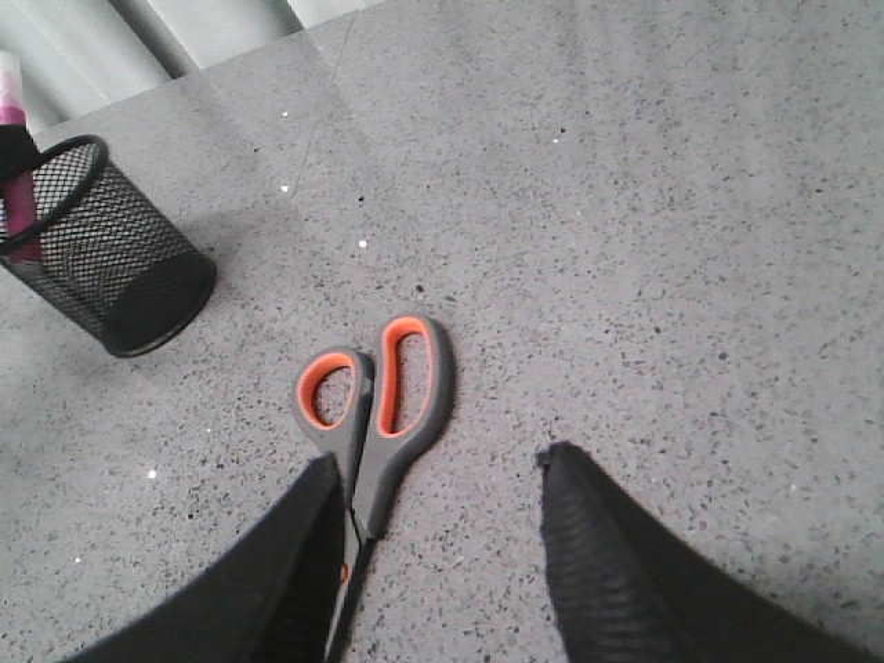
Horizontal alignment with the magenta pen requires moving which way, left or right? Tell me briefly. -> Relative to my fingers, the magenta pen is on my left.
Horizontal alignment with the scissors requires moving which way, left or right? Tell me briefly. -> Relative to my fingers, the scissors is on my left.
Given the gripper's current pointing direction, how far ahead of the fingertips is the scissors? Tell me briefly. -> The approach-axis offset between the TCP and the scissors is 5 inches.
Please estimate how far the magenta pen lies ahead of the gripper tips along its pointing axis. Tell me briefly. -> To be level with the magenta pen, the gripper must still advance 10 inches.
